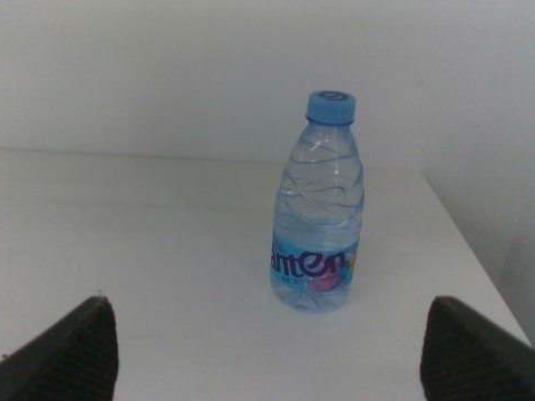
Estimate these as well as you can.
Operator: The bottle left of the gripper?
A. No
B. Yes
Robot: A.
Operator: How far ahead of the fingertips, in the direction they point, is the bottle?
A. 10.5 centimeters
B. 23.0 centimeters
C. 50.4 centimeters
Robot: B.
